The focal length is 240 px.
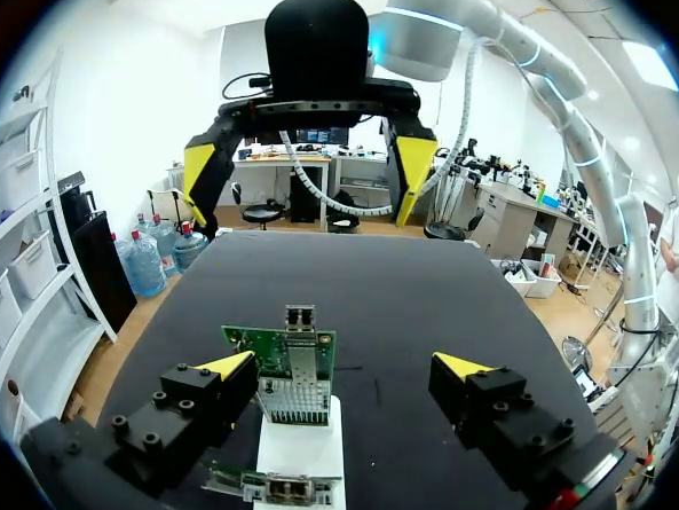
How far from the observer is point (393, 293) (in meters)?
0.397

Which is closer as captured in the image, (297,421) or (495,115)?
(297,421)

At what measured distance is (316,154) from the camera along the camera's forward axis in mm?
2266

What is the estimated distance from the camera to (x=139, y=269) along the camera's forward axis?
1.239m

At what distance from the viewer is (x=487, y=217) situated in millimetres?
1677

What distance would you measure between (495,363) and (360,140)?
2707mm

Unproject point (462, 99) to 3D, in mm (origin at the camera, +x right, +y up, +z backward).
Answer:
(1451, 1896, -2173)

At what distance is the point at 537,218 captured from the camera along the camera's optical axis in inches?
68.00

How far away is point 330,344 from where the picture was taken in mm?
130

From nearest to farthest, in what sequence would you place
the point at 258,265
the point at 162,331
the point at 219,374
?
the point at 219,374 → the point at 162,331 → the point at 258,265

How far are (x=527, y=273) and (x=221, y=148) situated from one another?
2157 millimetres

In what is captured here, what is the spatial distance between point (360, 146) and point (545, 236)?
7.126ft

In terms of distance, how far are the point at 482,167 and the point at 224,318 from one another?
2099mm

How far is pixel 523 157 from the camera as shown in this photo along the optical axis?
7.325ft

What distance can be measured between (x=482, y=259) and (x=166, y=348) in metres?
0.664

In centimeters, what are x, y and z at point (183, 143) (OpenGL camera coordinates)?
(-183.9, 134.3, -220.0)

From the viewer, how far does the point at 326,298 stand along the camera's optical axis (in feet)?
1.243

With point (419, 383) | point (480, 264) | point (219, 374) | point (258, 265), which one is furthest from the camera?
point (480, 264)

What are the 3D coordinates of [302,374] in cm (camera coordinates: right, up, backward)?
(-2.4, -7.5, -13.9)

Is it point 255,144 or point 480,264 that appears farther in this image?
point 255,144

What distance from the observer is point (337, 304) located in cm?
37.0

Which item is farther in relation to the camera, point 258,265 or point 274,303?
point 258,265

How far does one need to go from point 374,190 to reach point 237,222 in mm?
1633
